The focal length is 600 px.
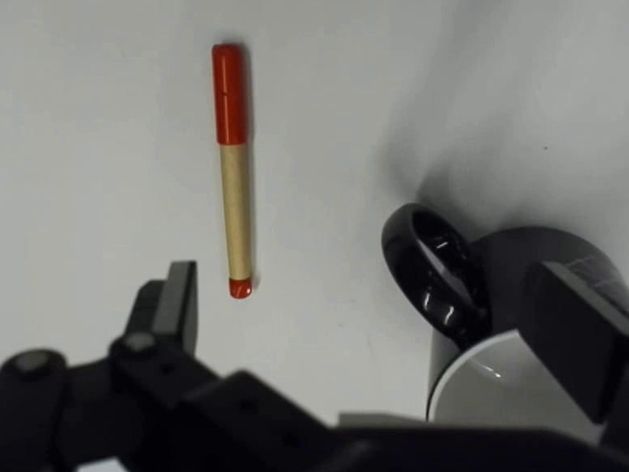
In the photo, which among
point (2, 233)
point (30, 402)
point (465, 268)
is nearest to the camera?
point (30, 402)

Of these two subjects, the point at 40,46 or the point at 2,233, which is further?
the point at 2,233

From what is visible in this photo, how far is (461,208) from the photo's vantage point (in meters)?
0.29

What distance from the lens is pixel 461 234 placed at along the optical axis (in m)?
0.28

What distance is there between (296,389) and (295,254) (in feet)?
0.28

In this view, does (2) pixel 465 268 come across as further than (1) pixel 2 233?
No

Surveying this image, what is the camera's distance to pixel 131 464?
115mm

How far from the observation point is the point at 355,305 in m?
0.32

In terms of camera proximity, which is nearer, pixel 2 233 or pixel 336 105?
pixel 336 105

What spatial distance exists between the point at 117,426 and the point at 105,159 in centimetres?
24.3

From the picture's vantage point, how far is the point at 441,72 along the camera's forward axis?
27.3 centimetres

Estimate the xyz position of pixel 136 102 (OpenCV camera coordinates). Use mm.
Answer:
(-96, -72, 310)

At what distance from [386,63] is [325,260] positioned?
104 millimetres

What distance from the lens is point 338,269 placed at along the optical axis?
0.32 m

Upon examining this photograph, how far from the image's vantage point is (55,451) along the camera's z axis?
0.09 m

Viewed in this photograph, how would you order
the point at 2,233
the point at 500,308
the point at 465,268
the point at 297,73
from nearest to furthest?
1. the point at 500,308
2. the point at 465,268
3. the point at 297,73
4. the point at 2,233

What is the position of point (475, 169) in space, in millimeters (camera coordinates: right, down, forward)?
(73, -31, 284)

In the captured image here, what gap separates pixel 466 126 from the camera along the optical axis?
0.28 m

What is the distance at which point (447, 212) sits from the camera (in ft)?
0.97

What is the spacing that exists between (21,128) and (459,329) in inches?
10.51

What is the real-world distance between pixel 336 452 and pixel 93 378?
0.170 feet

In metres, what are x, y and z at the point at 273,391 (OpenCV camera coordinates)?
(-0.007, 0.025, 0.096)

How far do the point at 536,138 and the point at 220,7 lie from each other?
158 millimetres
